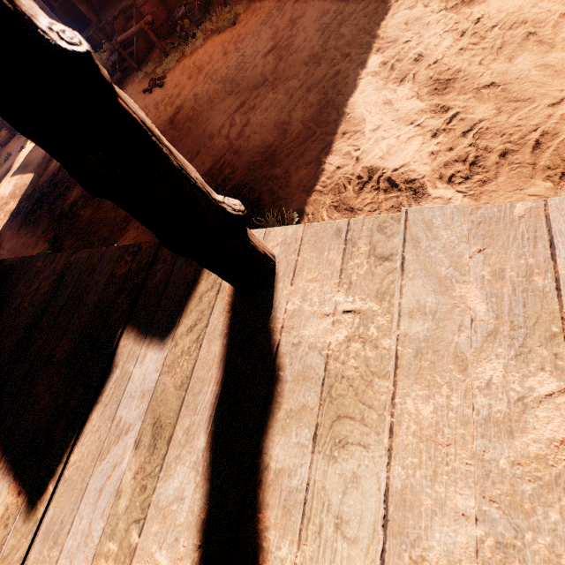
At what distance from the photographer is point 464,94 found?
8.63ft

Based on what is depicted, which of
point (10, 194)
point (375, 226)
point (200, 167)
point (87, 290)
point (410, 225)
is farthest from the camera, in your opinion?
point (10, 194)

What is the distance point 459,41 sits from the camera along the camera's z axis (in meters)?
2.96

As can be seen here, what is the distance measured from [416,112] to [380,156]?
1.91ft

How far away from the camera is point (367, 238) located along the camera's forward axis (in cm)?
133

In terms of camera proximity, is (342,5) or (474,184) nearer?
(474,184)

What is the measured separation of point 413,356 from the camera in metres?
1.03

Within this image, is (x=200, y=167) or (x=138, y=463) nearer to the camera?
(x=138, y=463)

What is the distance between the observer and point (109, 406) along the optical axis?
1.69 m

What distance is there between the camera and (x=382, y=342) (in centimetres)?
110

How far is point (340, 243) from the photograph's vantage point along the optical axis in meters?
1.40

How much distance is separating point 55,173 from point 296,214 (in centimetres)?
922

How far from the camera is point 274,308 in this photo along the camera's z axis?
141 cm

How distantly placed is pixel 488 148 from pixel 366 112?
139 cm

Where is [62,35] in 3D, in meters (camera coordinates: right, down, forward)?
(-0.51, -0.57, 0.65)

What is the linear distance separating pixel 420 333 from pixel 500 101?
2.61m

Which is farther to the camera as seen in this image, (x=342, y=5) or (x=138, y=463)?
(x=342, y=5)

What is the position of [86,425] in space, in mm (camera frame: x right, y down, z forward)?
(-1188, 871, 1716)

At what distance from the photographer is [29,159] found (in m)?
11.1

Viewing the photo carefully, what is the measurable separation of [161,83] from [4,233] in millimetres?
6309

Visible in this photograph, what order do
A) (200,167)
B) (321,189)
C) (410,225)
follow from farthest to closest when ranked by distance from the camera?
(200,167) > (321,189) > (410,225)

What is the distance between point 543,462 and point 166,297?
190cm

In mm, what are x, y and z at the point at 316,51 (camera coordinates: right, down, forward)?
(511, -3470, 4246)
